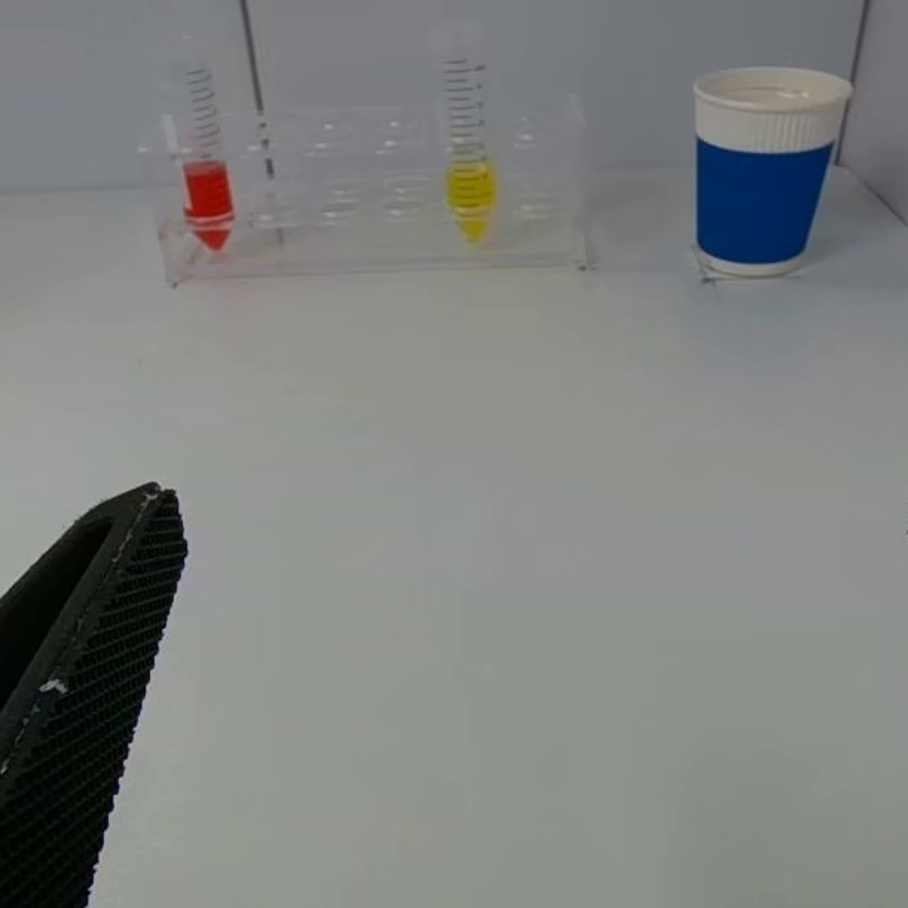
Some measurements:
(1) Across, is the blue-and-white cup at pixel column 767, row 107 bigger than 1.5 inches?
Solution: yes
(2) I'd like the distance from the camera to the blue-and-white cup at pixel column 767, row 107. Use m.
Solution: About 0.458 meters.
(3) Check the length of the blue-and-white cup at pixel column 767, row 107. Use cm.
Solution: It's about 11.1 centimeters long.
